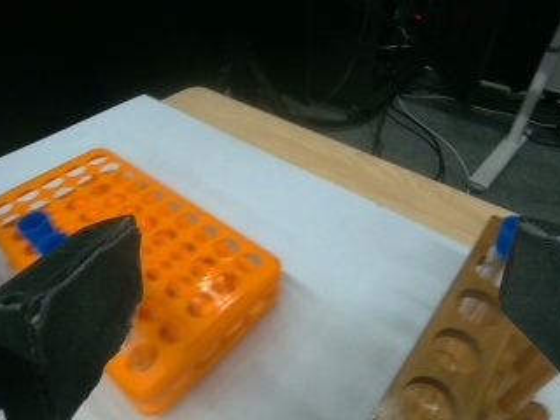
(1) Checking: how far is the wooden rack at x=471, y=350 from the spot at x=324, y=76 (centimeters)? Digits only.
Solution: 149.2
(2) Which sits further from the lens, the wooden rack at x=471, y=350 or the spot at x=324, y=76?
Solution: spot at x=324, y=76
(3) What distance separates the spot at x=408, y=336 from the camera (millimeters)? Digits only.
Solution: 274
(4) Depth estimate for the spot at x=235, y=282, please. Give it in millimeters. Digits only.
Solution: 261
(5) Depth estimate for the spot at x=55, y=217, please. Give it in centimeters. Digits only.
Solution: 30.7
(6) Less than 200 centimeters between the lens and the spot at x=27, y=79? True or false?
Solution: True
